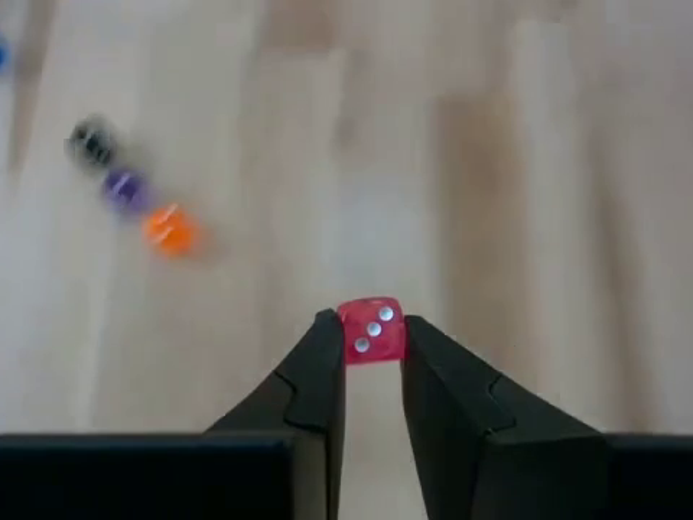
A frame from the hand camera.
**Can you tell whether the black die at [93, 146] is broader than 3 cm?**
No.

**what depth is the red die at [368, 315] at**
9.6 cm.

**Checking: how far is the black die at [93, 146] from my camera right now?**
19.4 cm.

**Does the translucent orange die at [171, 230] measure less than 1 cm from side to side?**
No.

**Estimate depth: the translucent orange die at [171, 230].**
18.7 cm.

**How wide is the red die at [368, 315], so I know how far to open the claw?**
1.3 cm.

